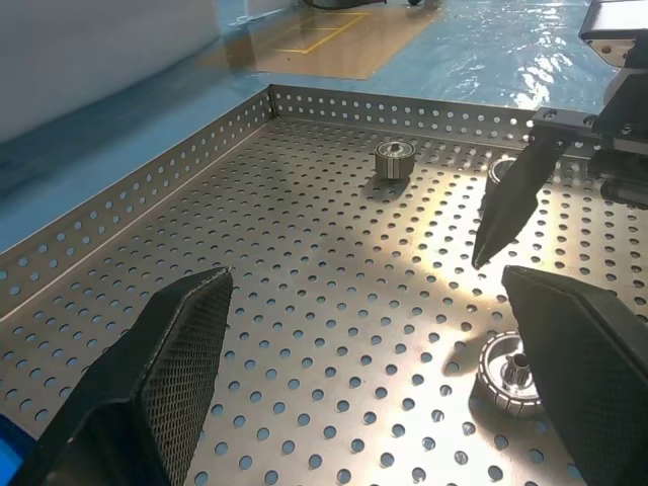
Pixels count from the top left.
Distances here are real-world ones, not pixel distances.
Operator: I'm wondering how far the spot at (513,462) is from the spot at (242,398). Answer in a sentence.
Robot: The actual distance between the spot at (242,398) and the spot at (513,462) is close to 5.3 in.
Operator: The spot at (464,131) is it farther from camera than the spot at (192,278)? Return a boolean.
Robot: True
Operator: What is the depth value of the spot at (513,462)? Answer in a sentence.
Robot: The depth at the spot at (513,462) is 6.9 in.
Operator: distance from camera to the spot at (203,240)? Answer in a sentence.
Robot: The spot at (203,240) has a depth from the camera of 12.6 in.
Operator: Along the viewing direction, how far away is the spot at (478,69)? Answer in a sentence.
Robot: The camera's distance to the spot at (478,69) comes out to 21.6 in.
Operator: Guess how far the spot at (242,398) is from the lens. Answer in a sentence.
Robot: In camera coordinates, the spot at (242,398) has a depth of 8.4 in.
